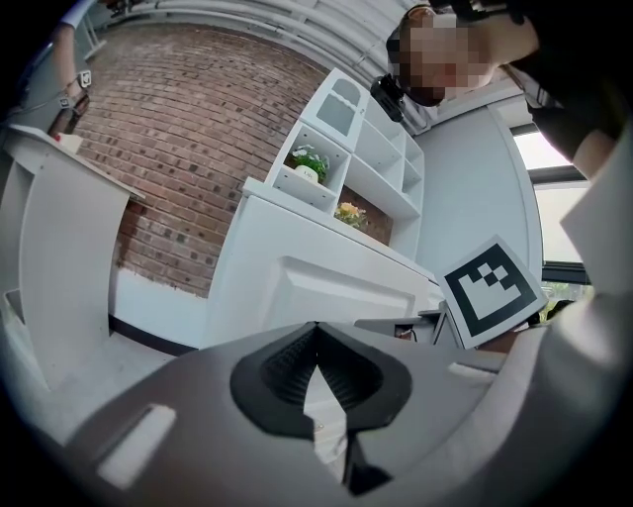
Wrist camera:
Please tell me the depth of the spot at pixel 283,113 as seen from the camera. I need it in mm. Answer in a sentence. The range from the camera to the spot at pixel 283,113 is 773 millimetres.
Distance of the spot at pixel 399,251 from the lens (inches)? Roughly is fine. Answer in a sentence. The spot at pixel 399,251 is at a depth of 40 inches.
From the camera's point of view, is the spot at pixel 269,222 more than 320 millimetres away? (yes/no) No.
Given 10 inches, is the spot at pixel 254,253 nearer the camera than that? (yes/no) Yes.
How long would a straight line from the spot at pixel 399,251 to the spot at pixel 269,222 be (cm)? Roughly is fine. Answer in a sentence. The actual distance between the spot at pixel 399,251 and the spot at pixel 269,222 is close to 109 centimetres.
